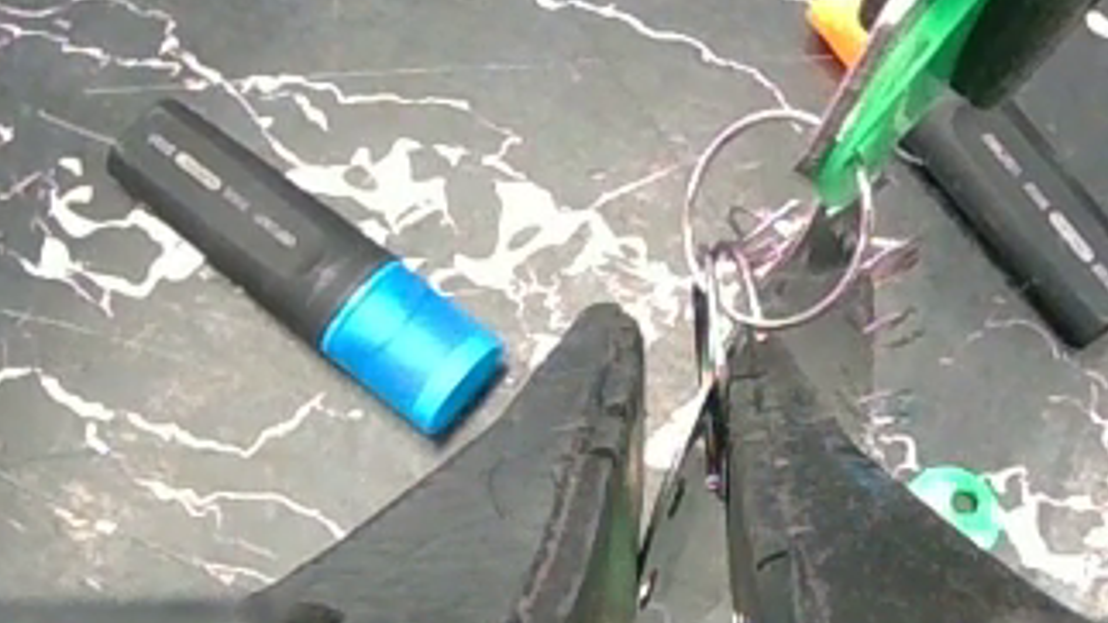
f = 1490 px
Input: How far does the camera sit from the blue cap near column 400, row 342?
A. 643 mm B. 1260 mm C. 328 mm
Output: C
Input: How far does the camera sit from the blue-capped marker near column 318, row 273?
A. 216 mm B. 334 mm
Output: B
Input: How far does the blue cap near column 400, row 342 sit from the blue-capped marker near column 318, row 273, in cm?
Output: 2.5 cm
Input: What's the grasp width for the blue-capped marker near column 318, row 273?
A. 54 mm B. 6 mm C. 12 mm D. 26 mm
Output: D
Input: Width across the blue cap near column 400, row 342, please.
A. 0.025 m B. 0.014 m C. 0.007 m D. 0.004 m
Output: A
